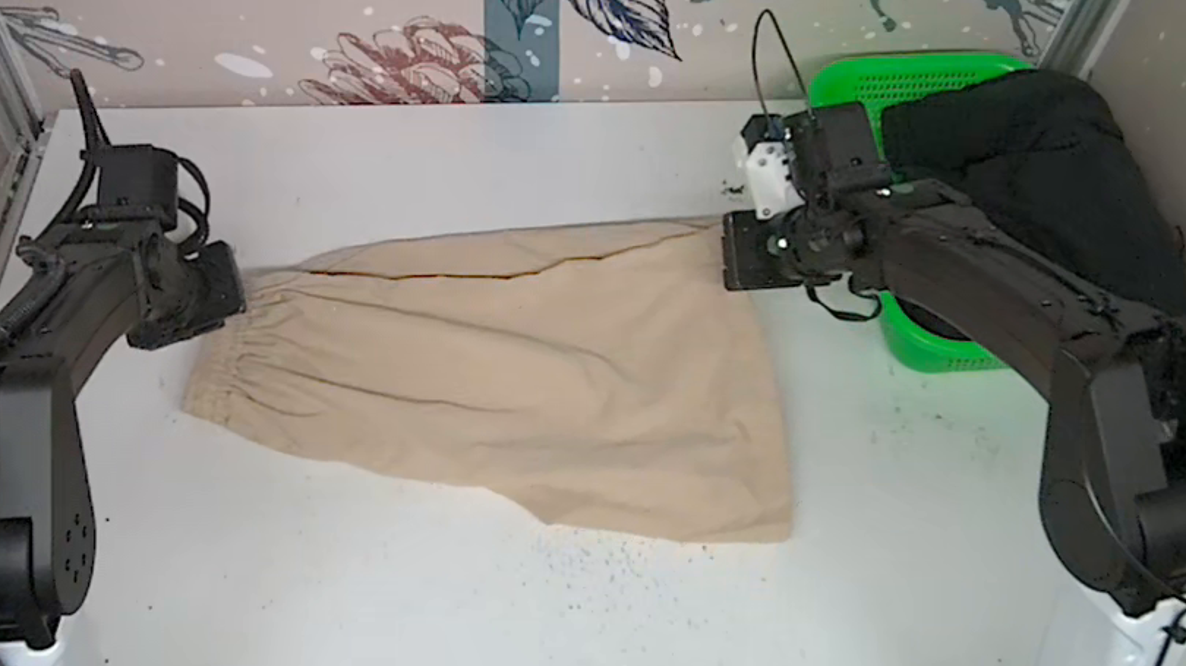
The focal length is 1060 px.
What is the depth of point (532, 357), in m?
0.994
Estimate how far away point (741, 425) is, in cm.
93.2
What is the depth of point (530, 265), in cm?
105.7
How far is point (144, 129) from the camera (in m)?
1.234
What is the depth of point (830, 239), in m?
0.738
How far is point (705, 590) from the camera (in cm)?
88.1
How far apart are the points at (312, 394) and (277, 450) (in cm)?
5.7
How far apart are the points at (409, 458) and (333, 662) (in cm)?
17.1
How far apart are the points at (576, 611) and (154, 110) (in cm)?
74.1
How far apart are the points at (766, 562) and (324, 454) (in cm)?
39.1
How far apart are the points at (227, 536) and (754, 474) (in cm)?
45.9
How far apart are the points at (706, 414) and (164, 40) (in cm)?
71.4
